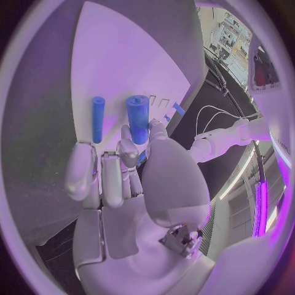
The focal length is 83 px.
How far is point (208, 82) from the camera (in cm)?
49.5
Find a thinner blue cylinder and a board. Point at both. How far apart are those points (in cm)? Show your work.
Thinner blue cylinder: pixel (98, 118), depth ≈ 8.3 cm
Board: pixel (117, 68), depth ≈ 7.4 cm
Gap in the image plane ≈ 5.0 cm
Depth gap = 8.3 - 7.4 = 0.9 cm
Straight-line distance = √(gap in the image plane² + depth gap²) = √(5.0² + 0.9²) = 5.1 cm
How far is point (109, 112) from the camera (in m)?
0.106
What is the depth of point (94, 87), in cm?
7.0
